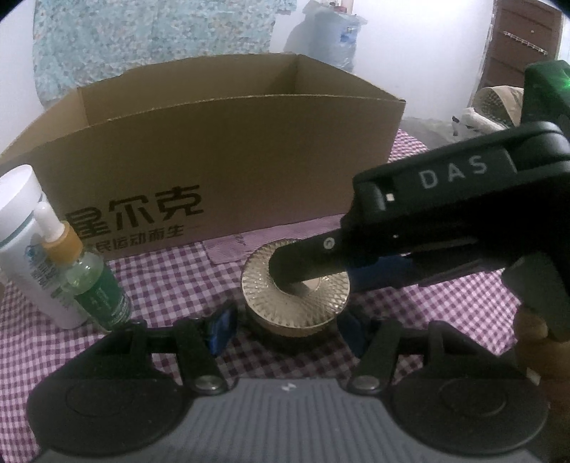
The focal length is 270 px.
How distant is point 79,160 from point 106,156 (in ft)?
0.065

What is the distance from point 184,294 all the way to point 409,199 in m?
0.160

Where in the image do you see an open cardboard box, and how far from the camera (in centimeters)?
(228, 149), 16.4 centimeters

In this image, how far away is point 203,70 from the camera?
0.285 m

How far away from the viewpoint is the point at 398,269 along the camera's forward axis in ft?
0.490

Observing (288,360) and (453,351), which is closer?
(453,351)

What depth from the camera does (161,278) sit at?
184 mm

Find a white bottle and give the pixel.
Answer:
(21, 232)

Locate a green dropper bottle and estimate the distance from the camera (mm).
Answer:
[93,284], 118 mm

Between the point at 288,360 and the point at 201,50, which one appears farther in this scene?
the point at 201,50

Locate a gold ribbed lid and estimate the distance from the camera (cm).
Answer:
[295, 309], 12.6 cm

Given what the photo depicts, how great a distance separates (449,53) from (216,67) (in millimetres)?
2423

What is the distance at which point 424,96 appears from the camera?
5.999 feet

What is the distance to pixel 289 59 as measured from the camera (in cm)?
30.8

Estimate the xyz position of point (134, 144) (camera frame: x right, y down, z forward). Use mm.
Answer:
(-91, -56, 134)

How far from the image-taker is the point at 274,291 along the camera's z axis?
0.428 feet

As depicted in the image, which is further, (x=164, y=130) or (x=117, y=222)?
(x=117, y=222)

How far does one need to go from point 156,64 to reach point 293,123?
24.0 cm

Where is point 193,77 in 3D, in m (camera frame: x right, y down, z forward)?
(-0.122, -0.210, 0.287)

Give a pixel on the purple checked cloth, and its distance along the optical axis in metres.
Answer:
(160, 284), 0.181 metres

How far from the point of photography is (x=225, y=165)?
0.173 meters

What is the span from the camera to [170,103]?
29.7 cm
